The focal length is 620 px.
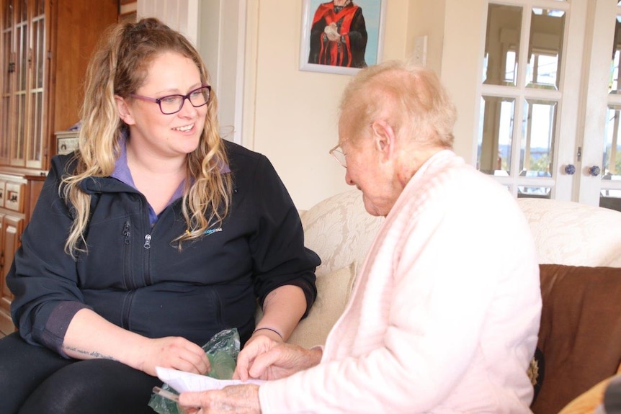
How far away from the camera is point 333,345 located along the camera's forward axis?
109 centimetres

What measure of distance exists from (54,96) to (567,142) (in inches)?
126

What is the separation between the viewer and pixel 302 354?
130cm

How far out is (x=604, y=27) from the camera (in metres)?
3.34

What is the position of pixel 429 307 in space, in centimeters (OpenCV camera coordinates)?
(17, 14, 90)

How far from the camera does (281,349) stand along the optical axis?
4.22ft

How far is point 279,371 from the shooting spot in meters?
1.30

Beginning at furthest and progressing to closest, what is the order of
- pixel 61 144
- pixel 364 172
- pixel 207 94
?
pixel 61 144, pixel 207 94, pixel 364 172

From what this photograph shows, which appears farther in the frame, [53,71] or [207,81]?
[53,71]

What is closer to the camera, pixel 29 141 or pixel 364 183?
pixel 364 183

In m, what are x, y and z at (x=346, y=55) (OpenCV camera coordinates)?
(0.20, -0.82, 3.37)

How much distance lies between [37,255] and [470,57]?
8.04ft

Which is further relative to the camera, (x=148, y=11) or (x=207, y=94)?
(x=148, y=11)

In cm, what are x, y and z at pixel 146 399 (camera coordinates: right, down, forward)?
(-35, 41, 132)

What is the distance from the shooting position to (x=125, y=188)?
1.53 m

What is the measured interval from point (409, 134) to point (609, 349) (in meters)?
0.49

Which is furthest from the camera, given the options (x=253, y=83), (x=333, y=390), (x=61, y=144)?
(x=61, y=144)

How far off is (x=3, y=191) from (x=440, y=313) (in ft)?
12.5

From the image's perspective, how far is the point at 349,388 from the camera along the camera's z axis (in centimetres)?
95

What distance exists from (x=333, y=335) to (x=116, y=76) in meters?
0.91

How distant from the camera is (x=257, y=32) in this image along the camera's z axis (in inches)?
127

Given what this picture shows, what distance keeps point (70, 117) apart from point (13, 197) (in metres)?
0.68

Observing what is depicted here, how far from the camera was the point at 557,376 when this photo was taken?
1113mm
